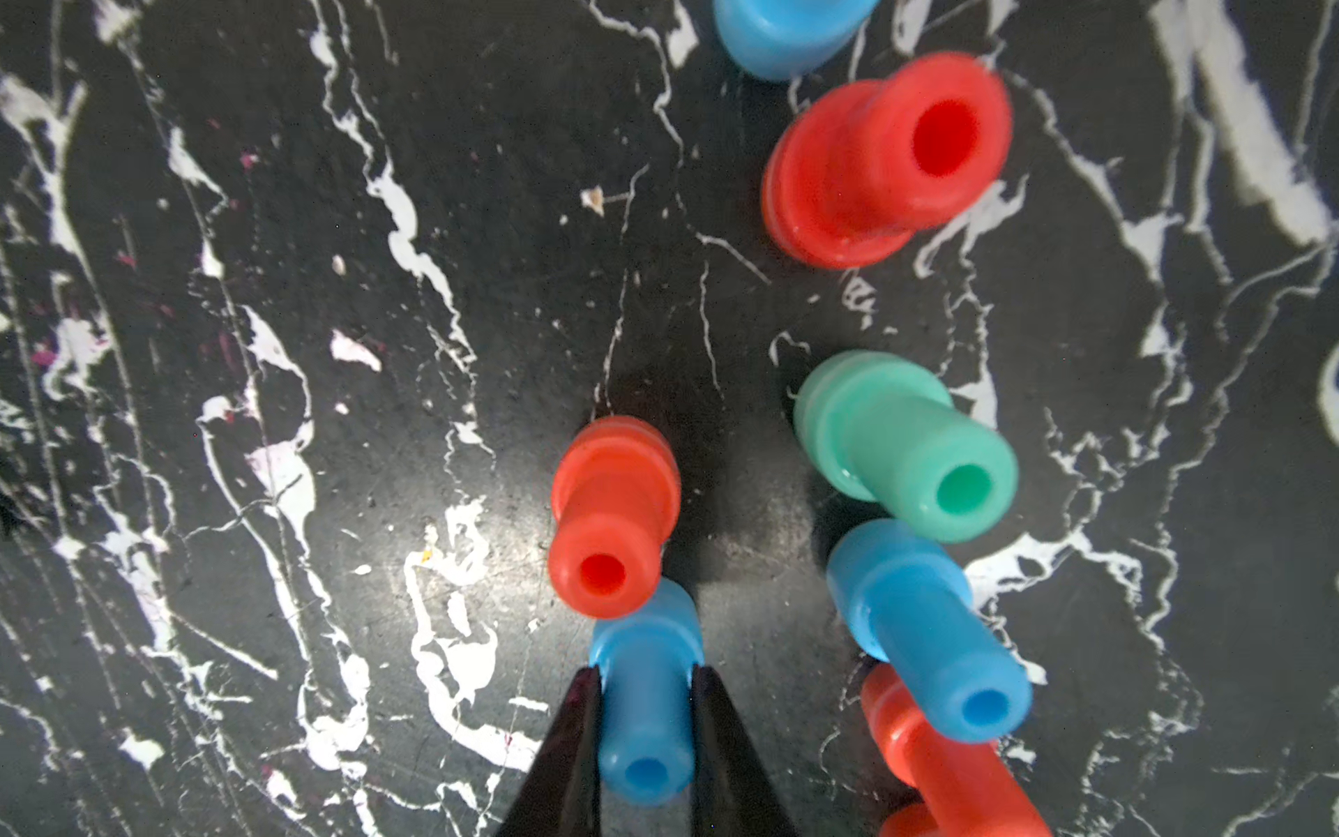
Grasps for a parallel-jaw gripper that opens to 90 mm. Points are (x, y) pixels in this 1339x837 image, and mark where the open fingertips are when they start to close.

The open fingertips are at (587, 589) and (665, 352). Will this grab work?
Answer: Yes

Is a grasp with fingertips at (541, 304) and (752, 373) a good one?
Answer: No

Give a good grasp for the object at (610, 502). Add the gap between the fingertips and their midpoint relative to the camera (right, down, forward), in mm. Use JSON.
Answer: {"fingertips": [[508, 457], [732, 499]], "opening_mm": 47, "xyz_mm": [-6, 11, 98]}

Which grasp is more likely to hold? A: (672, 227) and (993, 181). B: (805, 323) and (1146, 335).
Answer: A

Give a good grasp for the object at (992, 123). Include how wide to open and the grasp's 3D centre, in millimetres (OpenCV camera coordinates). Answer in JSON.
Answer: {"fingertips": [[653, 202], [1007, 192]], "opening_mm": 62, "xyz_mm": [32, -37, 82]}

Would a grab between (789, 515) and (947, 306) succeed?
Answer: Yes

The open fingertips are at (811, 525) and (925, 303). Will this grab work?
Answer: Yes

